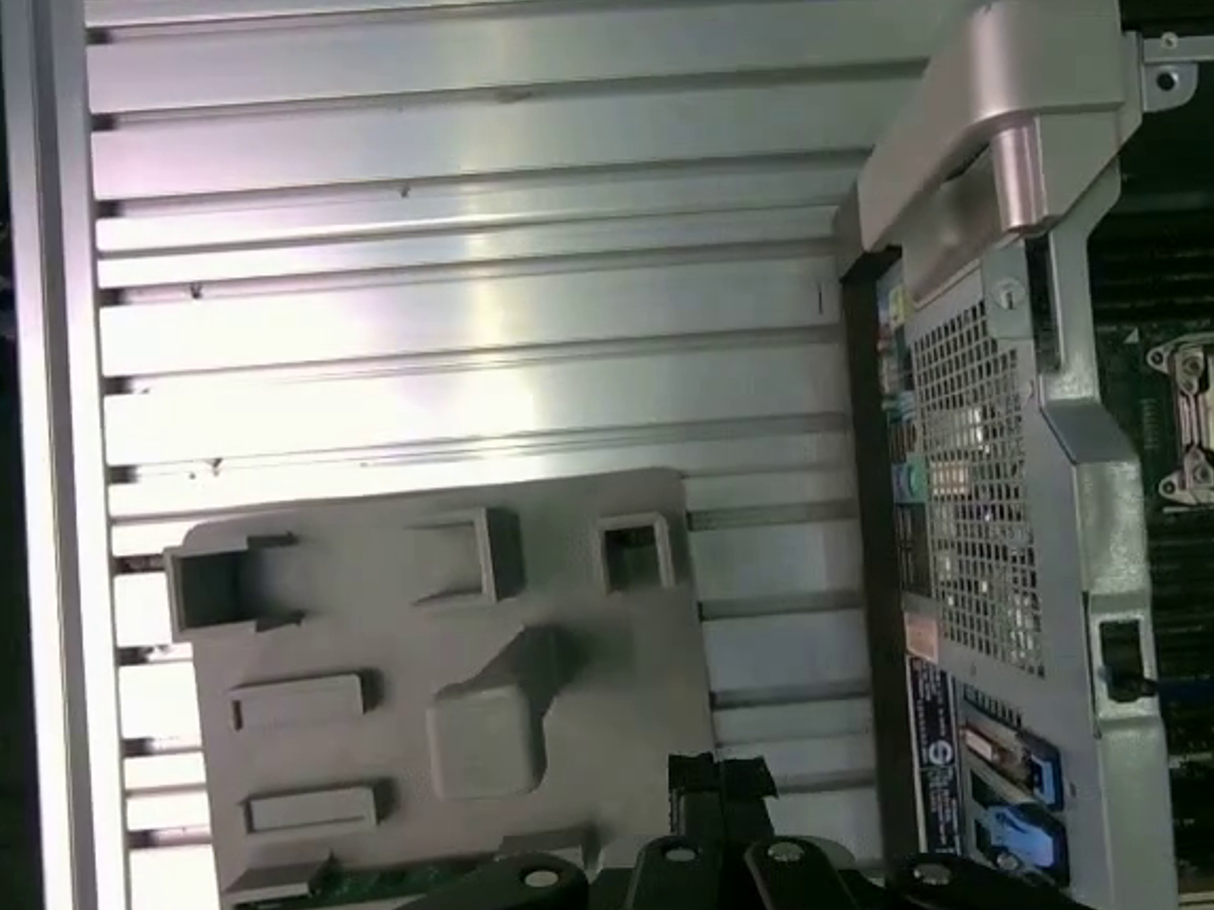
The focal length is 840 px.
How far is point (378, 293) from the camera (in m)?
0.371
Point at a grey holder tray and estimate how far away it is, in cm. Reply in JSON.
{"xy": [332, 611], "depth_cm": 35.7}
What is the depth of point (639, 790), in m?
0.358
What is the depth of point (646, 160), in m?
0.375
